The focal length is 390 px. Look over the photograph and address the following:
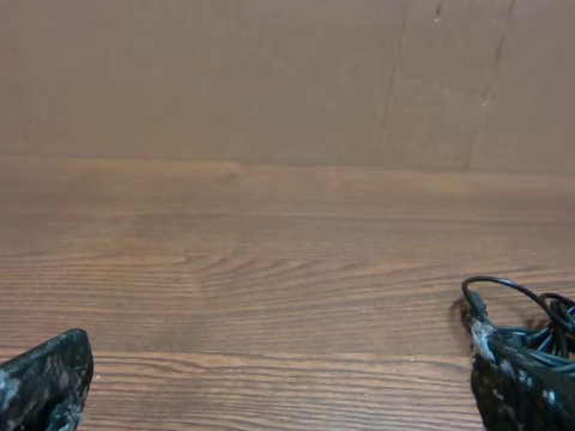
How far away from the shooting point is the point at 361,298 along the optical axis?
1.169ft

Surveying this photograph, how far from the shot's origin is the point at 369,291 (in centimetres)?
36.5

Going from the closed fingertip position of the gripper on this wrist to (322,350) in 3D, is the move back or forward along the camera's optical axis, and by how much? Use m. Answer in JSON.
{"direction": "forward", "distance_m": 0.210}

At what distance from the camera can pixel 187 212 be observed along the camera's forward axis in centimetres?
47.8

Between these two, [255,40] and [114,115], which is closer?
[255,40]

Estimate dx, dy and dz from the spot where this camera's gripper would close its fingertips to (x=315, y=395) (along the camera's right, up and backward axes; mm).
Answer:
(20, -92, -175)

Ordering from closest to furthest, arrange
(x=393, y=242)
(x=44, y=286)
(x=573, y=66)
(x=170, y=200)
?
(x=44, y=286), (x=393, y=242), (x=170, y=200), (x=573, y=66)

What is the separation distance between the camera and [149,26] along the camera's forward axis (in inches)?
20.54

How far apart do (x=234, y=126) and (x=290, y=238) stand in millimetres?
242

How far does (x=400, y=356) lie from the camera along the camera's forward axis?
0.993 feet

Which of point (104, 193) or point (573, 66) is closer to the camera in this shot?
point (104, 193)

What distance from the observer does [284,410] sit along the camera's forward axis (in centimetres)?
26.1

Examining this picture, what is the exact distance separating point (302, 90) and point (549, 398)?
0.544 meters

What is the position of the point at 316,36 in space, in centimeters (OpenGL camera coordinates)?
(4.0, 24.5, -53.2)

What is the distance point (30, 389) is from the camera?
71 mm

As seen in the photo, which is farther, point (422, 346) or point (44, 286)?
point (44, 286)

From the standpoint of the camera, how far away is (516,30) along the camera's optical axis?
1.747 feet

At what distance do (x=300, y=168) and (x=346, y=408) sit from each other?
400 mm

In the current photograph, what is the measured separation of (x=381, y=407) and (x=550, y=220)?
37.4 centimetres

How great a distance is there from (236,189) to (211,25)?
0.223 metres

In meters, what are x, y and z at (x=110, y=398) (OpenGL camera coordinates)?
(-0.120, -0.124, -0.264)

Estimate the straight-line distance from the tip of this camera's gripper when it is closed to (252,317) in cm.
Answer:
24.4

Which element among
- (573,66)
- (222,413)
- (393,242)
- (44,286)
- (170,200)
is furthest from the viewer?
(573,66)

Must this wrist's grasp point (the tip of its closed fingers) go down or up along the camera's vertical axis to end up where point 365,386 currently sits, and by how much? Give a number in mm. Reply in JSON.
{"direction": "down", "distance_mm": 89}

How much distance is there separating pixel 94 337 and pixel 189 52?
1.305 feet

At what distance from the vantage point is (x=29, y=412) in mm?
72

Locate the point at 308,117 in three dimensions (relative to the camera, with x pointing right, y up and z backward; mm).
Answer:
(32, 148, -590)
